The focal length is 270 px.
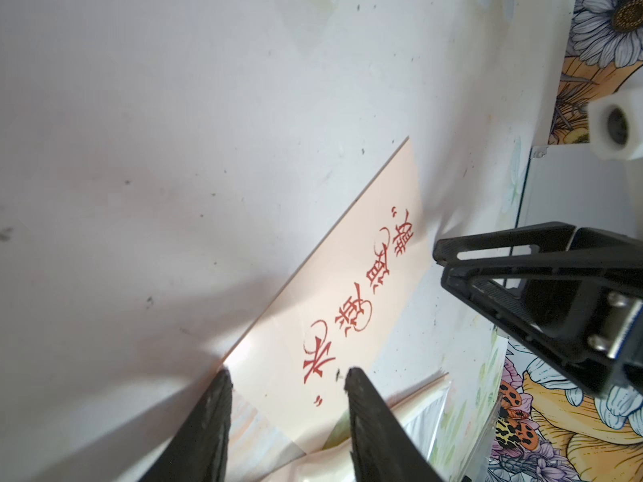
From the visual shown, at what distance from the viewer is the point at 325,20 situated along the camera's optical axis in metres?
0.10

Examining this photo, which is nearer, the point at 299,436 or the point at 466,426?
the point at 299,436

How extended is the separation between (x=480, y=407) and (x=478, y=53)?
49.3cm

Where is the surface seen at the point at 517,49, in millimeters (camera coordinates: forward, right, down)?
(269, 181, -168)

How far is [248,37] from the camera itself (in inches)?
2.98

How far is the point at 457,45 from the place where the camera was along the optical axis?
17.5cm

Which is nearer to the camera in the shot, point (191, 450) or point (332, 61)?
point (191, 450)

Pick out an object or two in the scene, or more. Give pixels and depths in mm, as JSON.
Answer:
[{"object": "table", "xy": [124, 124], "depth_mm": 58}]

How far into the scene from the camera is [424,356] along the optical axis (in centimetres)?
23.9

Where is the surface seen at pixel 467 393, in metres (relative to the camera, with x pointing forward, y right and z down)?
(0.390, 0.192, 0.190)

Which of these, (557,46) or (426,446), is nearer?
(426,446)

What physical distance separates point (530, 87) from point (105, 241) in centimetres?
42.1

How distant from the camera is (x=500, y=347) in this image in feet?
1.70

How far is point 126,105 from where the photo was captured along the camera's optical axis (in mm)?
58

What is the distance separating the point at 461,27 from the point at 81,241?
222 mm

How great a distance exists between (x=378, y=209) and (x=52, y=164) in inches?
5.01

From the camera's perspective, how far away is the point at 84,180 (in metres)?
0.06

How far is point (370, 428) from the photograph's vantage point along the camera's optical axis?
7.4cm
